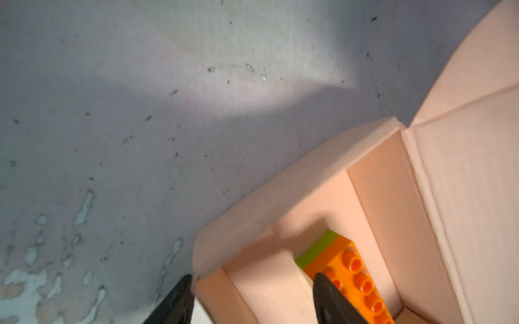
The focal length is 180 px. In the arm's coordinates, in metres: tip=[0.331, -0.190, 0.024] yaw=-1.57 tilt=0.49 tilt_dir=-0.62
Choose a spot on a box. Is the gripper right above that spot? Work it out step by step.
Box: at (415, 190)
Where the gripper would land: (243, 267)
Gap right in the image ≈ 0.078 m
Gap up in the image ≈ 0.044 m
Image right, in the arm's axes = (cos(yaw), sin(yaw)) = (cos(-1.57), sin(-1.57)) = (0.001, -1.000)
Image up, in the arm's axes = (-sin(yaw), cos(yaw)) = (1.000, 0.001)
Move = gap right × image right + gap up × image up = 0.078 × (0.001, -1.000) + 0.044 × (1.000, 0.001) = (0.044, -0.078) m
New position = tip + move = (0.331, -0.190) + (0.044, -0.078) = (0.375, -0.268) m
Distance to move = √(0.044² + (-0.078)²) = 0.090 m
Lined up (within 0.02 m)? 0.090 ≥ 0.02, so no
